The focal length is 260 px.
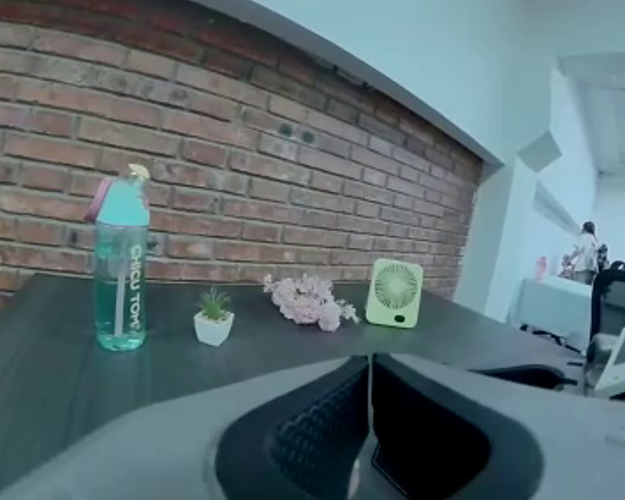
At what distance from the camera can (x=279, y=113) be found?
688 millimetres

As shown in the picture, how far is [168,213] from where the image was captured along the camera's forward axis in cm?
63.4

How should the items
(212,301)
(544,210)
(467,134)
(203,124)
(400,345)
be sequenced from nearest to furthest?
(212,301) → (400,345) → (203,124) → (467,134) → (544,210)

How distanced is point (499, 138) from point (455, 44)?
0.54 meters

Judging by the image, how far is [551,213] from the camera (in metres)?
2.01

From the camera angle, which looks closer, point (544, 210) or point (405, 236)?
point (405, 236)

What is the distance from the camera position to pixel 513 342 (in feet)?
1.89

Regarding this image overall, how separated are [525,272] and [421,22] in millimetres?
1884

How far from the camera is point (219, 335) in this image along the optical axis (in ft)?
1.50

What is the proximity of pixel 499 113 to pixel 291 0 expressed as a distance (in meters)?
1.10

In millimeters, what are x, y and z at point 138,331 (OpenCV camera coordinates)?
(-277, 130, 399)

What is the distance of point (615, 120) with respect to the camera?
1794 mm

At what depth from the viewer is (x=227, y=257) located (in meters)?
0.73

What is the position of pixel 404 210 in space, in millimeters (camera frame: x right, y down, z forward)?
(361, -157, 1005)

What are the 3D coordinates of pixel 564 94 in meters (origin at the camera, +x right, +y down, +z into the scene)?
(1.450, -0.927, 0.964)

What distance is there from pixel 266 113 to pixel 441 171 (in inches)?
31.58

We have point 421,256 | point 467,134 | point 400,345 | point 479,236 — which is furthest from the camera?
point 479,236

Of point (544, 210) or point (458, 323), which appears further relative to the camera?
point (544, 210)

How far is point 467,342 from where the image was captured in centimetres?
57.2

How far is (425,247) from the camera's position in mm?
1128

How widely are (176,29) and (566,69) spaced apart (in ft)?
6.21

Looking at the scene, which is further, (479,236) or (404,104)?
(479,236)

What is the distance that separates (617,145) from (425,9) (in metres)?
4.54
